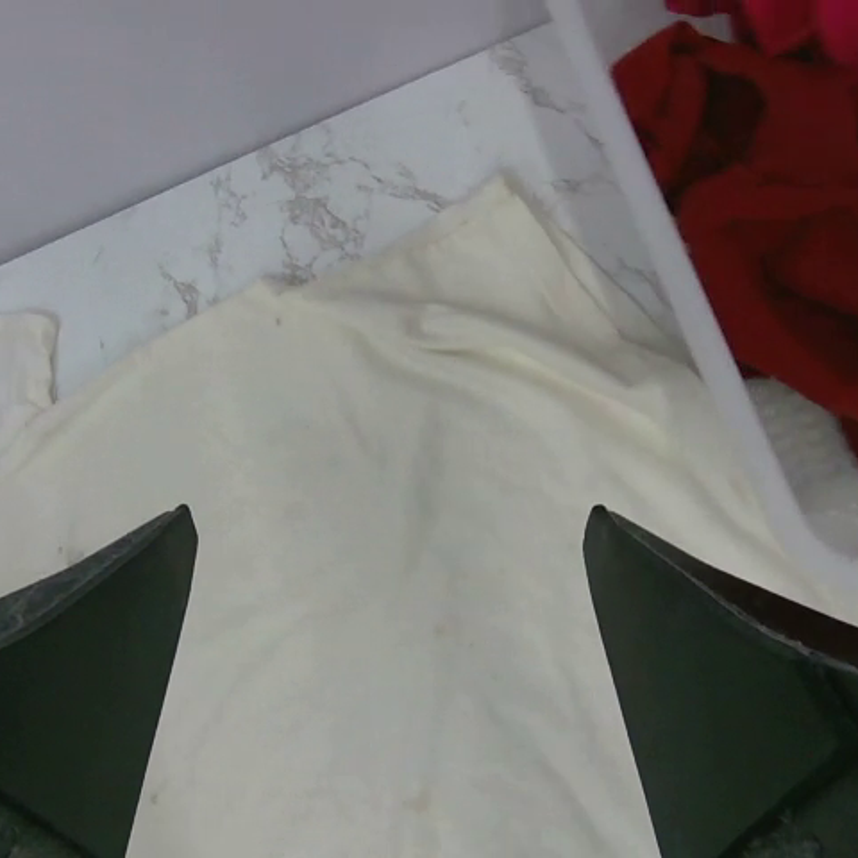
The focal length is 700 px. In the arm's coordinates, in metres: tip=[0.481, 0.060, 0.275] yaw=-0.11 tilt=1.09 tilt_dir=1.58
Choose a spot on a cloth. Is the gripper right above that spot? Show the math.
Cloth: pixel (817, 210)
Spot straight below the gripper: (495, 560)
Offset right in the image ≈ 0.156 m
Offset up in the image ≈ 0.147 m
Image right, in the arm's axes = (cos(yaw), sin(yaw)) = (cos(-0.11), sin(-0.11)) = (0.994, -0.110)
Image up, in the arm's axes = (-sin(yaw), cos(yaw)) = (0.110, 0.994)
Move = offset right · image right + offset up · image up = 0.156 · (0.994, -0.110) + 0.147 · (0.110, 0.994) = (0.171, 0.129) m
New position = tip + move = (0.481, 0.060) + (0.171, 0.129) = (0.652, 0.189) m
Distance to move = √(0.171² + 0.129²) = 0.214 m
Lined up (within 0.02 m)? 0.214 ≥ 0.02, so no
